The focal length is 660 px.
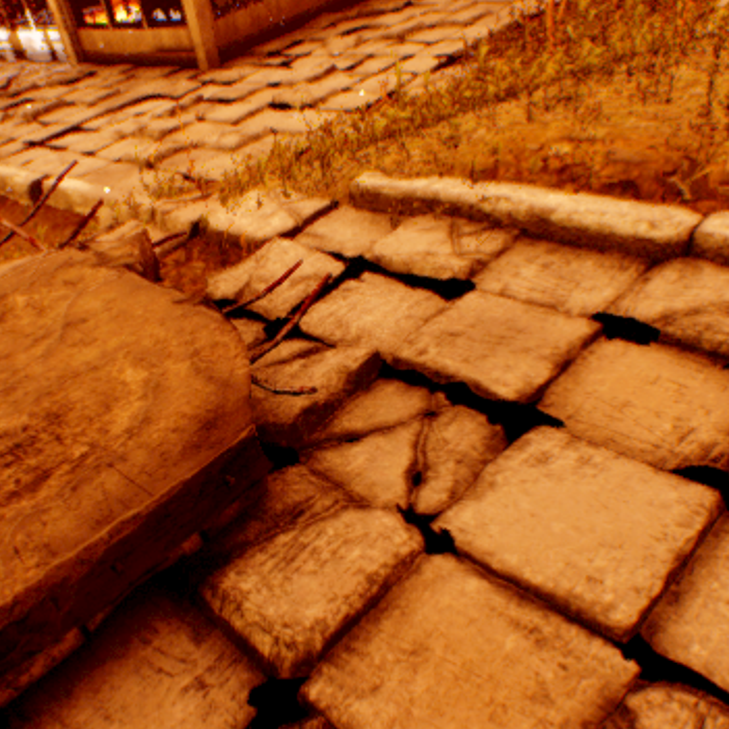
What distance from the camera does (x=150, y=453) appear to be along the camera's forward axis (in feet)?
8.21

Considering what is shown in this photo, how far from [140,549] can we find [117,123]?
11.0 m

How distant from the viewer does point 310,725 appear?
205cm

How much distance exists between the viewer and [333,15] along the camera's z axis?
15.5 metres

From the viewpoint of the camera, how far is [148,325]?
10.8ft

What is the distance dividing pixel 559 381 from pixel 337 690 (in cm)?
192

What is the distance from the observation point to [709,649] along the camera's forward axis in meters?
2.25

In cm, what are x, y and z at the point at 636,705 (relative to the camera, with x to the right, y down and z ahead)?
(81, 104, 203)

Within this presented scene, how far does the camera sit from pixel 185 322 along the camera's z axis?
3264mm

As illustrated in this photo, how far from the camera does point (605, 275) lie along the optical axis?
161 inches

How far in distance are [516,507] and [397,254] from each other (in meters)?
2.27

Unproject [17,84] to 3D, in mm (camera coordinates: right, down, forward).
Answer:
(-8147, -6492, 15370)

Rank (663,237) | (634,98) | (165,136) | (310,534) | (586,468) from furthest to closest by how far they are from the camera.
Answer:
(165,136) → (634,98) → (663,237) → (586,468) → (310,534)

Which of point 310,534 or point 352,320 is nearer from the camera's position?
point 310,534

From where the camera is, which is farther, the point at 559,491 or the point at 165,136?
the point at 165,136

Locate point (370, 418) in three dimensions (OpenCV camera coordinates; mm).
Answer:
(16, 283, 3338)

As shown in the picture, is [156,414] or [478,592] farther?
[156,414]

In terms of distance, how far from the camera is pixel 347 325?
13.3 feet

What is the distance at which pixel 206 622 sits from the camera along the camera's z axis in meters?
2.46

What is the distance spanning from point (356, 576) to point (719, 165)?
12.1ft

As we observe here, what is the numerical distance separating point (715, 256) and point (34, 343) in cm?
373

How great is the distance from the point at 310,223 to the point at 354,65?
7.81m

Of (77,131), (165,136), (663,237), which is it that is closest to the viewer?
(663,237)
